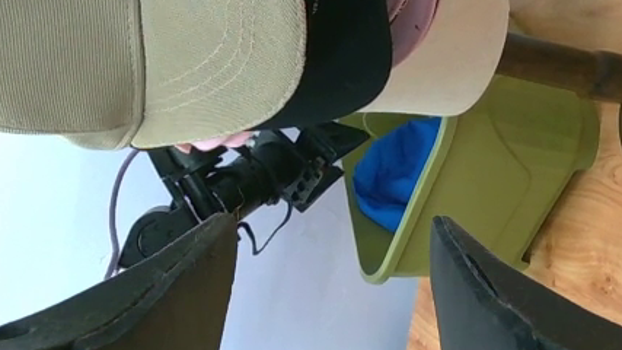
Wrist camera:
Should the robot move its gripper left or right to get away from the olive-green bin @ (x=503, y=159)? left
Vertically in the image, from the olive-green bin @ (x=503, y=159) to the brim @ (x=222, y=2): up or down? up
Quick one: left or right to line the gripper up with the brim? left
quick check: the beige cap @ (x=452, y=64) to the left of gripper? No.
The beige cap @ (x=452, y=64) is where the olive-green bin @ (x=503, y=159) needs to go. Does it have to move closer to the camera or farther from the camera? closer
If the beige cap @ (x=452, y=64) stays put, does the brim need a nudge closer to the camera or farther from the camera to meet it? farther
